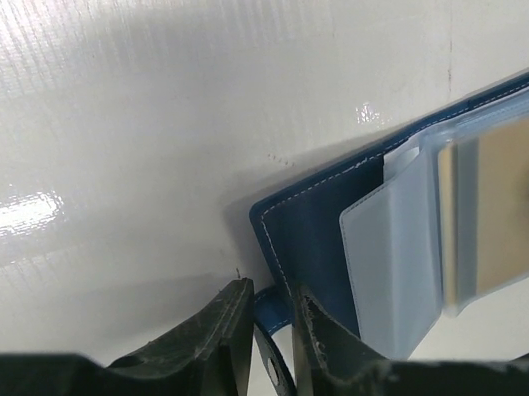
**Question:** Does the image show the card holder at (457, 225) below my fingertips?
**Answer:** no

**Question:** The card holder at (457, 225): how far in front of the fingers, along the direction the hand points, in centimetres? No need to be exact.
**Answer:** 4 centimetres

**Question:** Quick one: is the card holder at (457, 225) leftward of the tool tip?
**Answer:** no

